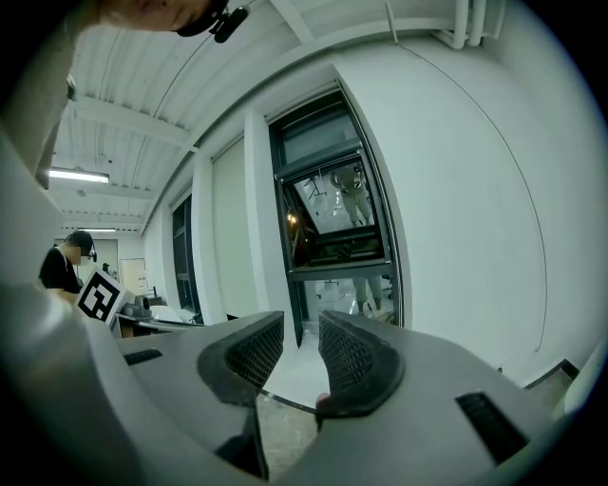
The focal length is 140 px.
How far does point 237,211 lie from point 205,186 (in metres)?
0.69

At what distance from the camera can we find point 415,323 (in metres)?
0.48

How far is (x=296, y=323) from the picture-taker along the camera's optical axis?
1067 millimetres

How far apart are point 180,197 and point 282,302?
266.2cm

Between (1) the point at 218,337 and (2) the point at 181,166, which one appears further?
(2) the point at 181,166

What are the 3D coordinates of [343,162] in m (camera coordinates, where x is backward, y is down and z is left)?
(-0.941, -0.555, -0.311)

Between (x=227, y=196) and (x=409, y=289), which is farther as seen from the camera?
(x=227, y=196)

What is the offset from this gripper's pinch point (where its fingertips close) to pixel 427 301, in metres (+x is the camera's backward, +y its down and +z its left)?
(-0.353, 0.207, -0.545)

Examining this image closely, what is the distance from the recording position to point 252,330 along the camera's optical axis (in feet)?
0.24

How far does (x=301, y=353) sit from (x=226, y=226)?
131.6 cm

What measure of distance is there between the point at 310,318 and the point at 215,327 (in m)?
1.35

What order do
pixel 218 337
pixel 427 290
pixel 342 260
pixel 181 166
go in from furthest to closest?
pixel 181 166, pixel 342 260, pixel 427 290, pixel 218 337

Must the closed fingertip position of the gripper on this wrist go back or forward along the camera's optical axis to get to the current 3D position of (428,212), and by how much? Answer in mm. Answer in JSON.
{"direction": "forward", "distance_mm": 366}

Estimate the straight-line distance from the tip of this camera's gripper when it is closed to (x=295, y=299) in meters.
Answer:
1.10

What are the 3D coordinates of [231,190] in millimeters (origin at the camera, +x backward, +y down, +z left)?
(-1330, -498, 693)

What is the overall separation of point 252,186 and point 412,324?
1185 millimetres

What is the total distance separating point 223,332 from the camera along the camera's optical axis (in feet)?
0.21

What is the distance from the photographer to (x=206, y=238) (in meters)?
1.40

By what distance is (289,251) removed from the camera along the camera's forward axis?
43.28 inches

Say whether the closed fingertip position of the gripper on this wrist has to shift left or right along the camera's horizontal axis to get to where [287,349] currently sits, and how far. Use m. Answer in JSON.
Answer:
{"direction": "left", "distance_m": 0.085}

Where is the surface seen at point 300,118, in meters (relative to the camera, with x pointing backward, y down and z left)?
(-1.190, -1.220, -0.005)

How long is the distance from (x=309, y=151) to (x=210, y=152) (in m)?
1.25

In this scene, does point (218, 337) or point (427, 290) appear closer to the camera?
point (218, 337)

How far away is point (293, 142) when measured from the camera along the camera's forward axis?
4.525 feet

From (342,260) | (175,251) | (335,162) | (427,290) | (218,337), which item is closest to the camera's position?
(218,337)

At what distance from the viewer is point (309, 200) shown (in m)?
1.54

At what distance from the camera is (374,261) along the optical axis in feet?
2.73
